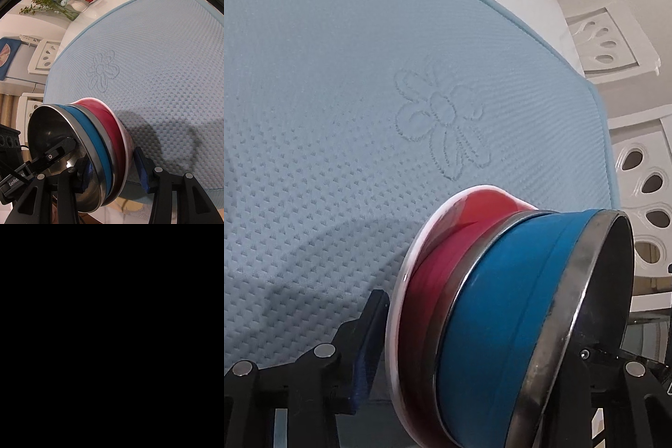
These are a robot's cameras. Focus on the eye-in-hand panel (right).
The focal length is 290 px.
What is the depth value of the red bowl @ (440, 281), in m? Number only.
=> 0.097
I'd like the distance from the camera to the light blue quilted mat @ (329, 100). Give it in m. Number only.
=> 0.158
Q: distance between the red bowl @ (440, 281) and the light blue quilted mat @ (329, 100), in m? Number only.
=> 0.137
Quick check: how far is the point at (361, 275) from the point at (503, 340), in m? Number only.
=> 0.100
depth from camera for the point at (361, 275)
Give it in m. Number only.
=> 0.150
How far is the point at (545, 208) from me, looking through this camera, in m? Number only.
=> 0.251
